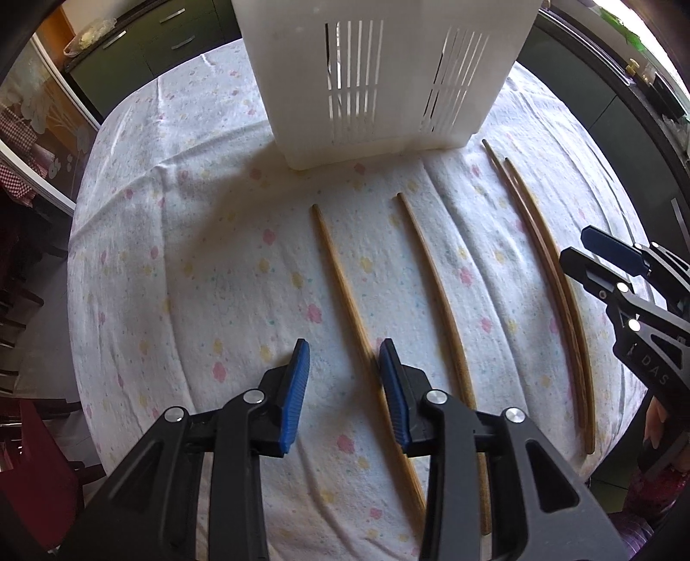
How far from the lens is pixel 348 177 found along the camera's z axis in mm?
151

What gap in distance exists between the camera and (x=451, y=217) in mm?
145

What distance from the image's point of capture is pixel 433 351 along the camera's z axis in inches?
5.00

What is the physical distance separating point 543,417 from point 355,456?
0.388 feet

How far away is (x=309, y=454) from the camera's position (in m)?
0.11

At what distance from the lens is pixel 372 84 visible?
98mm

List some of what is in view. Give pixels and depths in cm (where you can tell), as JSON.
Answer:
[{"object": "glass cabinet", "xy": [30, 129]}, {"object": "white slotted utensil holder", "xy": [379, 77], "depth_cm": 9.5}]

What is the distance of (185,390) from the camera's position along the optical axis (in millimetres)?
121

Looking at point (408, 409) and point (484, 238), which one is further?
point (484, 238)

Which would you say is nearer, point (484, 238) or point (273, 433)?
point (273, 433)

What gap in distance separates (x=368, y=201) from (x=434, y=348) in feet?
0.29

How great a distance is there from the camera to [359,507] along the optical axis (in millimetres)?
105

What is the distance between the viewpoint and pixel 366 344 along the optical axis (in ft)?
0.42

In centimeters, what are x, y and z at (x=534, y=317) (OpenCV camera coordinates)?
(11.7, 2.1, 13.0)

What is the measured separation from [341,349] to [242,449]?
3.05 inches

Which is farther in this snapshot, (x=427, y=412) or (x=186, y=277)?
(x=186, y=277)

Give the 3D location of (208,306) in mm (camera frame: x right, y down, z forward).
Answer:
(-75, 13, 134)

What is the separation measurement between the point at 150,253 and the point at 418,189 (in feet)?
0.58
